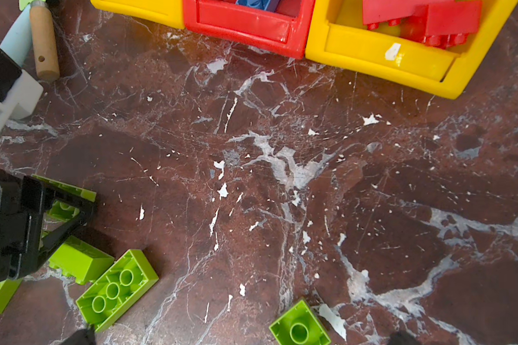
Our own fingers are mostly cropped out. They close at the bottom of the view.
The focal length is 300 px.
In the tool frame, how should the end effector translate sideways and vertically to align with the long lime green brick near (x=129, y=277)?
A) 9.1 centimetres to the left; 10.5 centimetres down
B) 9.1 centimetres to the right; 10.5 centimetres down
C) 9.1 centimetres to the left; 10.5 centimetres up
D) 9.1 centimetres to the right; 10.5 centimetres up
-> A) 9.1 centimetres to the left; 10.5 centimetres down
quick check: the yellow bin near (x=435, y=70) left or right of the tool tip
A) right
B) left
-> A) right
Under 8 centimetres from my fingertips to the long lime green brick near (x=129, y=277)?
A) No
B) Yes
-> A) No
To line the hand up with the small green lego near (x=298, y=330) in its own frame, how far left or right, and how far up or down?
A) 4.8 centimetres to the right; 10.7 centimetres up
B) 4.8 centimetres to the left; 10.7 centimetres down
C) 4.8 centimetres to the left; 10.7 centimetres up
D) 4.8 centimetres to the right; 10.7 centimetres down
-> D) 4.8 centimetres to the right; 10.7 centimetres down
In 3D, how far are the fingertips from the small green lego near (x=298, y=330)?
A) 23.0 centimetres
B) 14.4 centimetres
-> B) 14.4 centimetres
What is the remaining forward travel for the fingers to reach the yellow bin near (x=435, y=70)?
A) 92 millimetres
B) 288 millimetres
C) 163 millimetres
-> C) 163 millimetres
